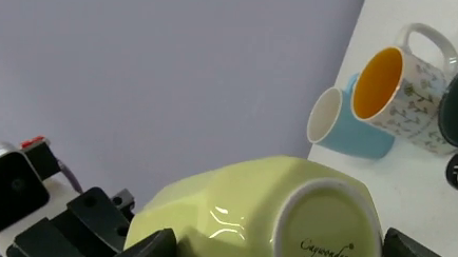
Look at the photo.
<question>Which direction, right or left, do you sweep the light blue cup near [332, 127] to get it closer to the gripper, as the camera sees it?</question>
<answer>left</answer>
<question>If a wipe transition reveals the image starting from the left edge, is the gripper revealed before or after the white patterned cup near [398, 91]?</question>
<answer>before</answer>
